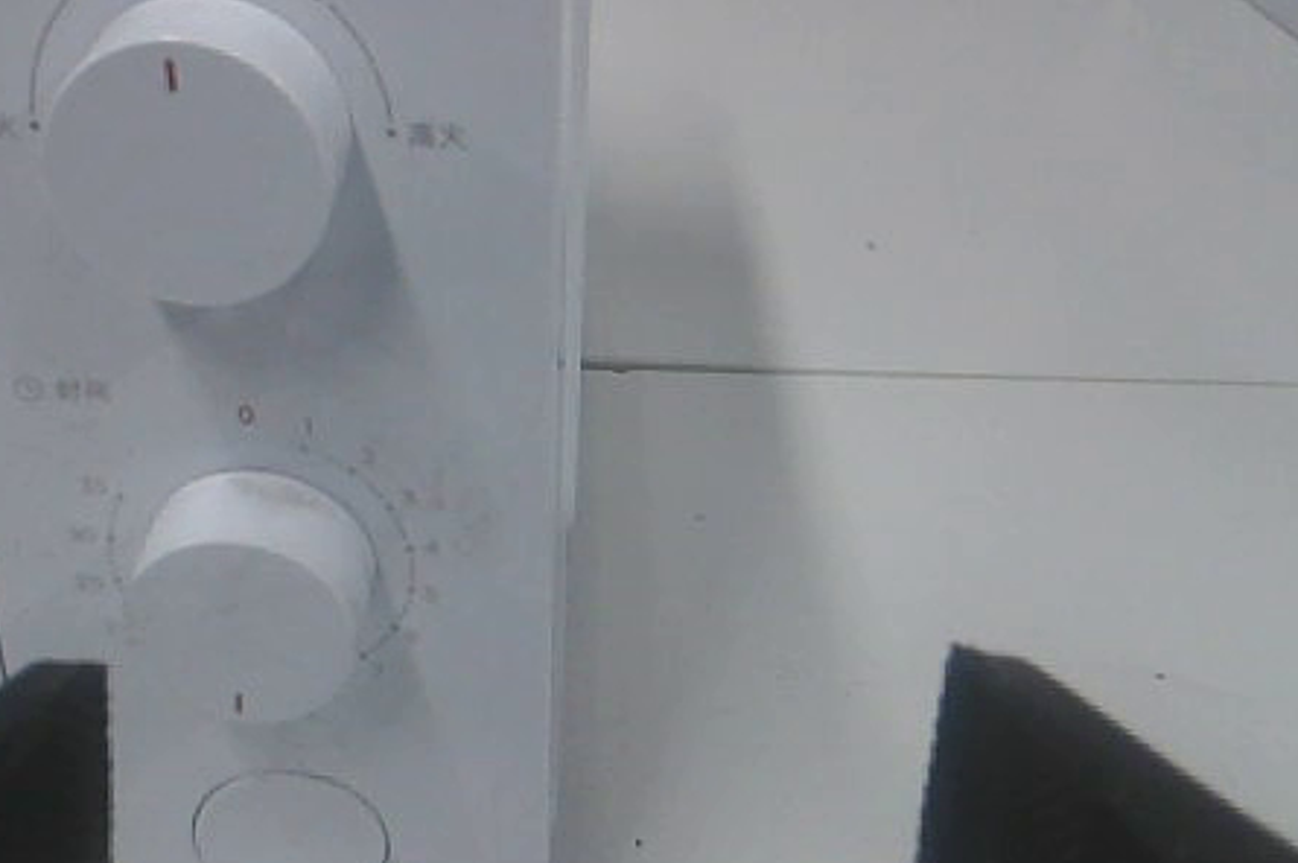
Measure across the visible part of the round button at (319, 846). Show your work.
Actual span ≈ 3.6 cm
Opposite edges: (193, 818), (389, 862)
Span in the image = √((389 - 193)² + (862 - 818)²) = 201 px
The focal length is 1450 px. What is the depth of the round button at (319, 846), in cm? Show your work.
Distance from the camera = focal length · actual span / span in the image = 1450 · 3.6 / 201 = 26.0 cm
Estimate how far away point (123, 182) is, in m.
0.185
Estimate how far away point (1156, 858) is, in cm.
8.6
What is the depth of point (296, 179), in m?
0.183
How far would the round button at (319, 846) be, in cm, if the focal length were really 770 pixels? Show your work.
Distance from the camera = focal length · actual span / span in the image = 770 · 3.6 / 201 = 13.8 cm
